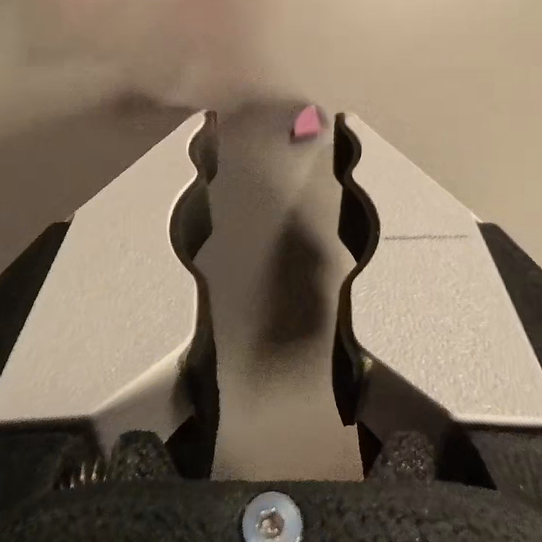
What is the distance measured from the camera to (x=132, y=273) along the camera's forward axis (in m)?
0.086

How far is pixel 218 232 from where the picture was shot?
15.5cm

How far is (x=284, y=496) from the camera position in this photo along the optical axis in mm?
59

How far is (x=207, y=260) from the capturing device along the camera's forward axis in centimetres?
15.5

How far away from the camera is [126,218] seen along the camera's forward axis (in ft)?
0.315

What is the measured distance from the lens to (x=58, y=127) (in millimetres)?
151
